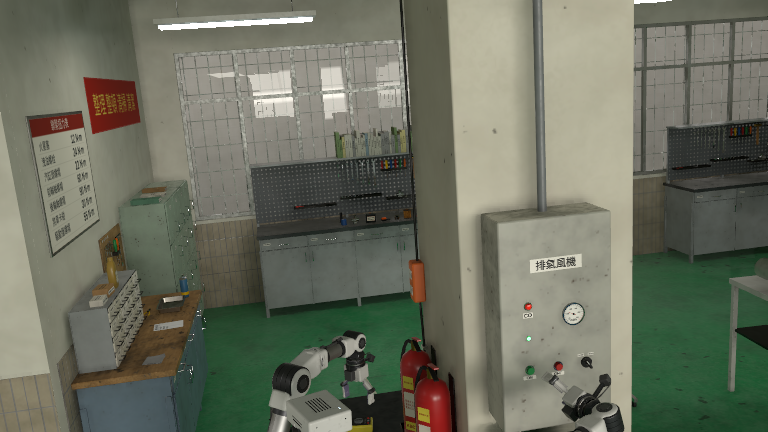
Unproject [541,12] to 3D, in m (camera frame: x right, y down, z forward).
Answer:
(0.443, -0.572, 1.812)

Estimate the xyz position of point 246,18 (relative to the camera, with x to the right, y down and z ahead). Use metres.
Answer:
(-1.085, -1.559, 5.090)

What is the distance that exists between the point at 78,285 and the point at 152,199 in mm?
1469

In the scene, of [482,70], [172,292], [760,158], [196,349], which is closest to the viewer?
[482,70]

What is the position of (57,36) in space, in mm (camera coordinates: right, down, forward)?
(-2247, -1235, 4439)

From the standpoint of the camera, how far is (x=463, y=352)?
205.8 cm

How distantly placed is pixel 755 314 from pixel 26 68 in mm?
6617

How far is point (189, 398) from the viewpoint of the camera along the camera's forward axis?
462.4 cm

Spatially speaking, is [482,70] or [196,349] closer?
[482,70]

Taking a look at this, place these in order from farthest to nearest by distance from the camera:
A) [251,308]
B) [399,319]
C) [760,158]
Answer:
1. [760,158]
2. [251,308]
3. [399,319]

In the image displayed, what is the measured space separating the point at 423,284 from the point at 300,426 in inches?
39.04

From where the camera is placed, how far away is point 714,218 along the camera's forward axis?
8.070 metres

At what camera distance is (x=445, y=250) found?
2.149 metres

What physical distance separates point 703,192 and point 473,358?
7.002 m

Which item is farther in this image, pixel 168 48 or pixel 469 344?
pixel 168 48

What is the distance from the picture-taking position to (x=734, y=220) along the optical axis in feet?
26.662

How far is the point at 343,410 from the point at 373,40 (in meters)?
6.444

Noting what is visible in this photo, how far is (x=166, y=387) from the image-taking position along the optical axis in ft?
13.344

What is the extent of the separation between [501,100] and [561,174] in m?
0.303

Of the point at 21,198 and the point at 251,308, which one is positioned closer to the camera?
the point at 21,198

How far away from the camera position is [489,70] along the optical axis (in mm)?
1890

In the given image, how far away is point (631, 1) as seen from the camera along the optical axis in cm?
192.8

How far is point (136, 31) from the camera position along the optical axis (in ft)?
23.231
